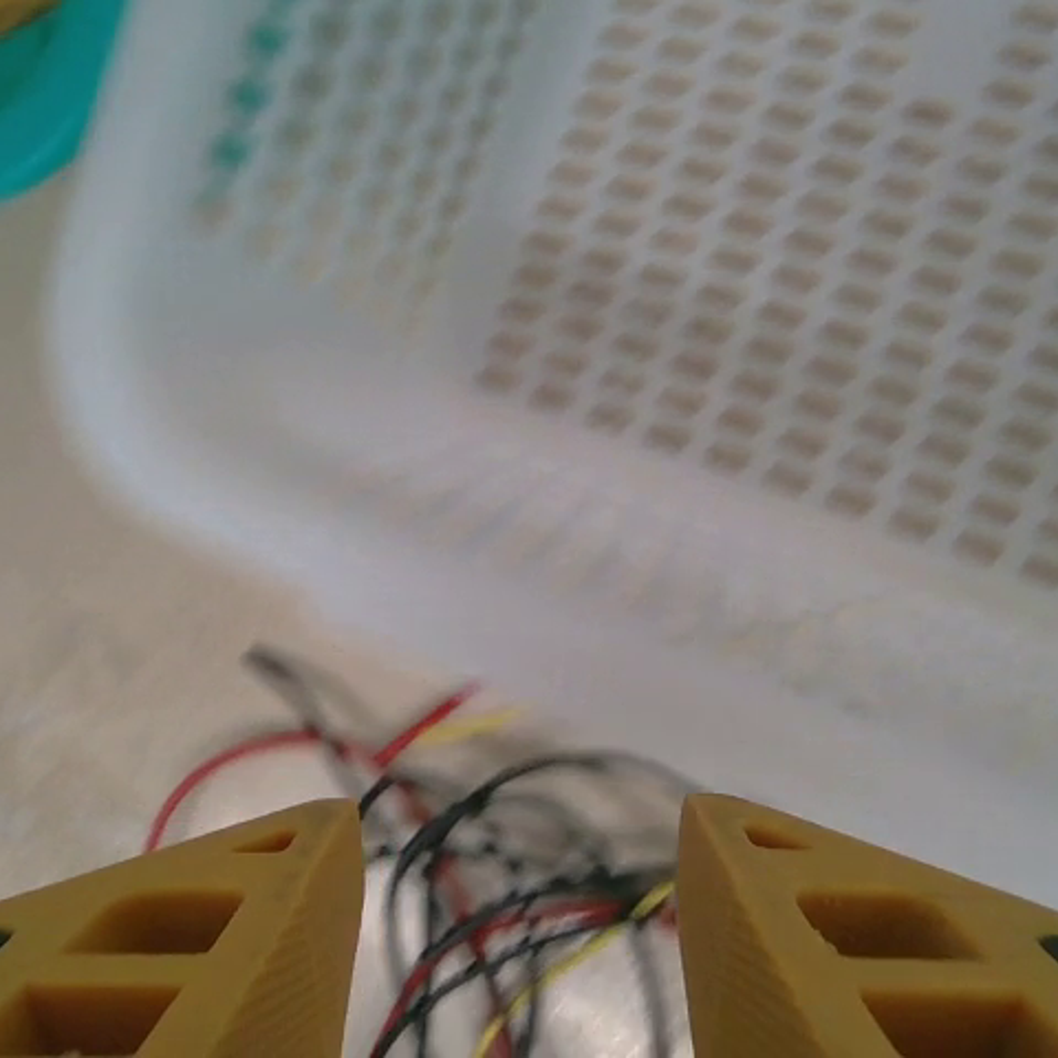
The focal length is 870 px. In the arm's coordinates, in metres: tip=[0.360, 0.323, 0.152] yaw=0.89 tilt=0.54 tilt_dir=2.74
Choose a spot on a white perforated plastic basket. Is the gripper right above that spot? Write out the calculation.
White perforated plastic basket: at (728, 373)
Going straight down, the gripper lands at: (610, 678)
Gap right in the picture ≈ 0.032 m
Gap up in the picture ≈ 0.078 m
Picture right, in the arm's axes = (cos(yaw), sin(yaw)) = (cos(0.89), sin(0.89)) = (0.629, 0.777)
Picture up, in the arm's axes = (-sin(yaw), cos(yaw)) = (-0.777, 0.629)
Move = gap right · picture right + gap up · picture up = 0.032 · (0.629, 0.777) + 0.078 · (-0.777, 0.629) = (-0.040, 0.074) m
Goal = tip + move = (0.360, 0.323) + (-0.040, 0.074) = (0.320, 0.397) m
Length of the move = √((-0.040)² + 0.074²) = 0.084 m
Lined up (within 0.02 m)? 0.084 ≥ 0.02, so no
